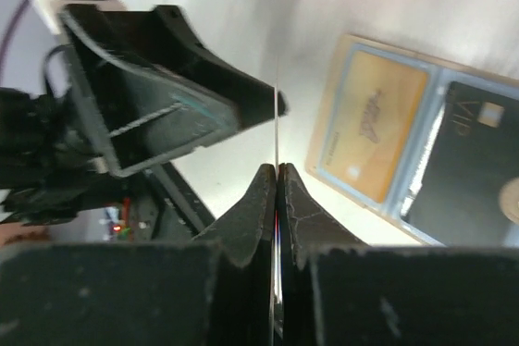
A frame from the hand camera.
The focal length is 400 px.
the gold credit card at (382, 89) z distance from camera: 248 mm.
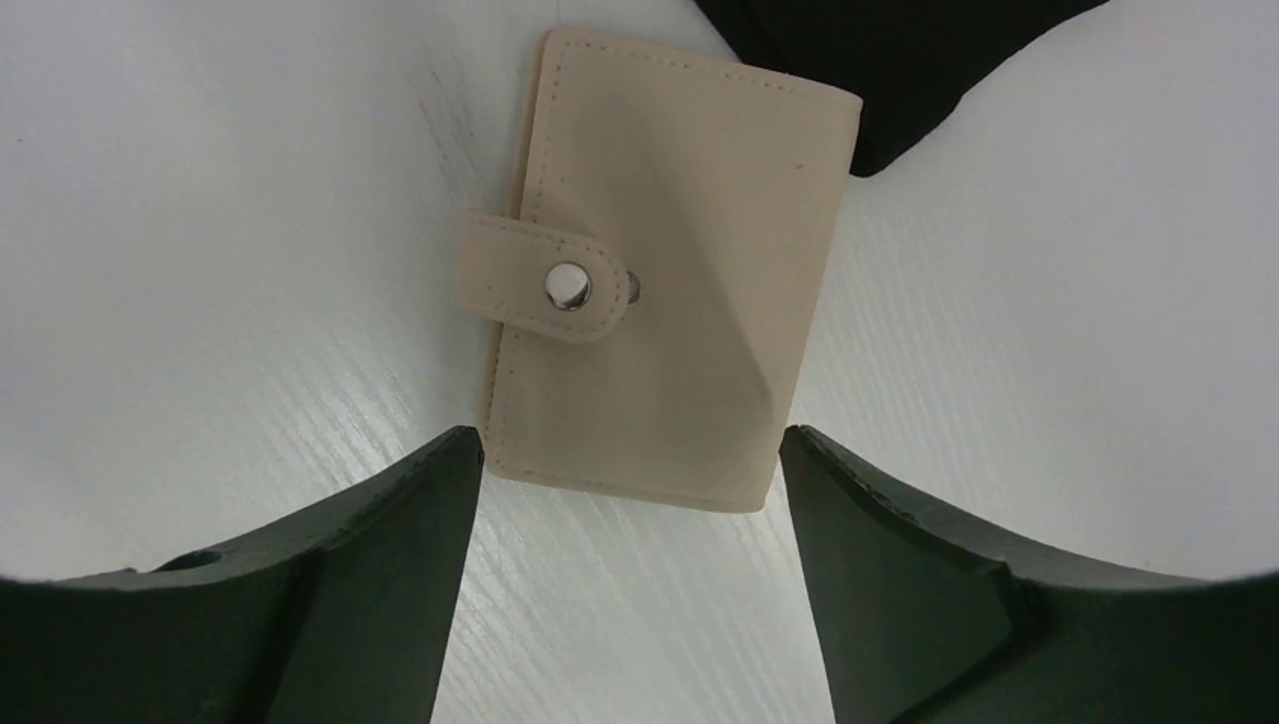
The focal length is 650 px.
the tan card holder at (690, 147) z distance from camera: 144 mm.
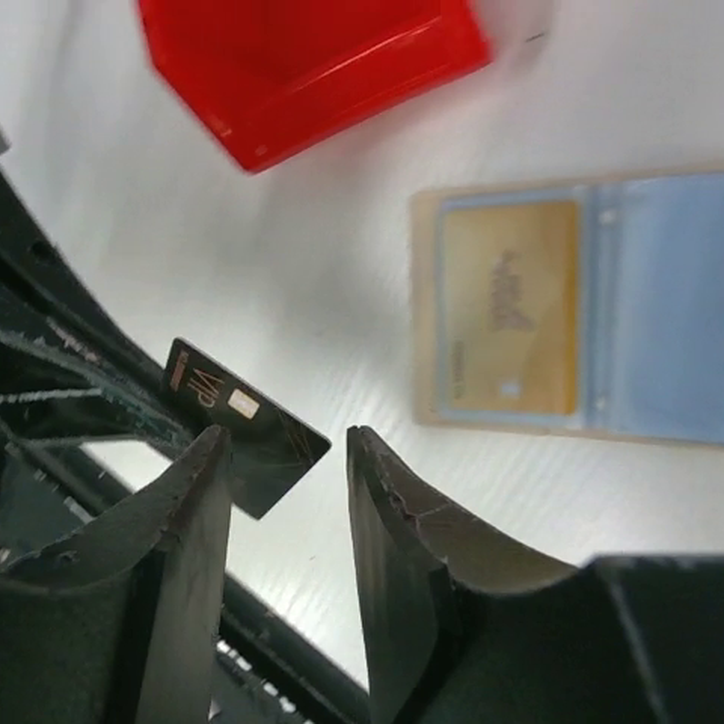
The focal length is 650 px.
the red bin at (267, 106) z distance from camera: 278 mm.
